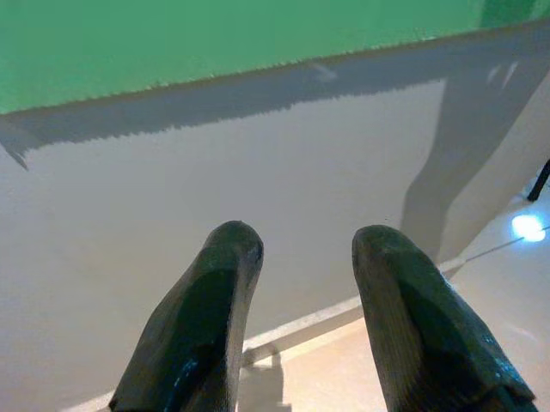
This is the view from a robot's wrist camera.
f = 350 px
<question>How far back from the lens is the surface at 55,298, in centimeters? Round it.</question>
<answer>31</answer>
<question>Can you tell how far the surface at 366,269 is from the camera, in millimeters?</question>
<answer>89</answer>
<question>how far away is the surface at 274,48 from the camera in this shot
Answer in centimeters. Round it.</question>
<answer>20</answer>
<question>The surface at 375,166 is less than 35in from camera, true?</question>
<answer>yes</answer>
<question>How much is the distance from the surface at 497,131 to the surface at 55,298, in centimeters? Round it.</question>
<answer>51</answer>
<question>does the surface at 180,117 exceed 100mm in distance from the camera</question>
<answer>yes</answer>
